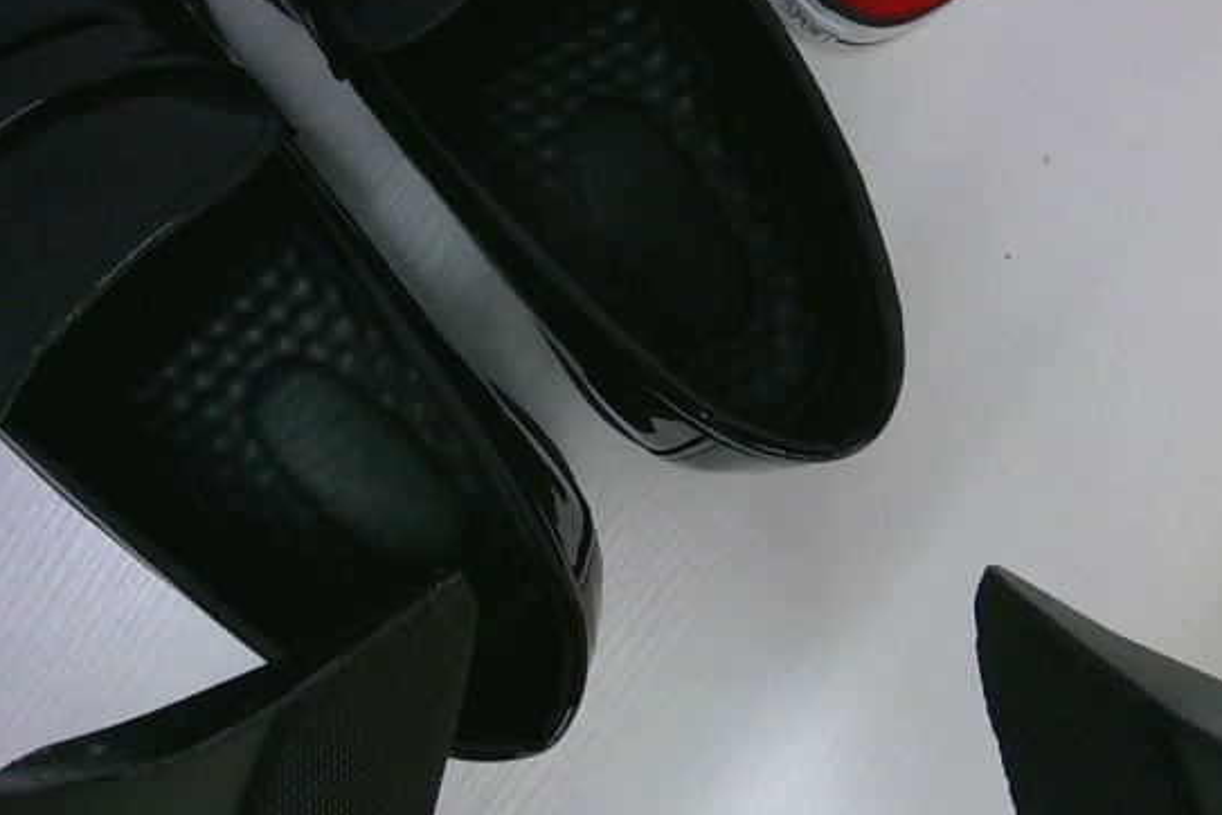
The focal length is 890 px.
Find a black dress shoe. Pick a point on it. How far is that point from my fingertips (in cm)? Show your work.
Where the fingertips would meet: at (715, 589), depth: about 14.9 cm
Black dress shoe: at (221, 372), depth: about 20.6 cm
Forward = object depth - fingertip depth = 20.6 - 14.9 = 5.7 cm
Right of the fingertips: about -11.7 cm
Down from the fingertips: about -4.4 cm
Distance = sqrt(forward^2 + right^2 + down^2) = sqrt(5.7^2 + (-11.7)^2 + (-4.4)^2) = 13.7 cm
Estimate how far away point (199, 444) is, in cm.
20.7
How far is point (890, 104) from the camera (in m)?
0.280
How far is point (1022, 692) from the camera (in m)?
0.123
